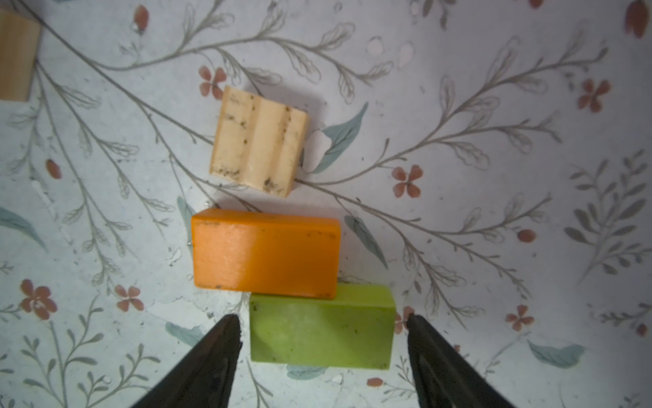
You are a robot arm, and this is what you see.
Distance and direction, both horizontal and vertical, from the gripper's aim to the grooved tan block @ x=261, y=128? left: 21 mm, up: 72 mm
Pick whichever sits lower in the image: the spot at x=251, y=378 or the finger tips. the spot at x=251, y=378
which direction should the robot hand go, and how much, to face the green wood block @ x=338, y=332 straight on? right: 7 mm, down: 0 mm
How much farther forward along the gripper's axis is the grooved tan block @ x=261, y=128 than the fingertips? 20 mm
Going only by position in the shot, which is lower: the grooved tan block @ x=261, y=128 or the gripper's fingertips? the gripper's fingertips
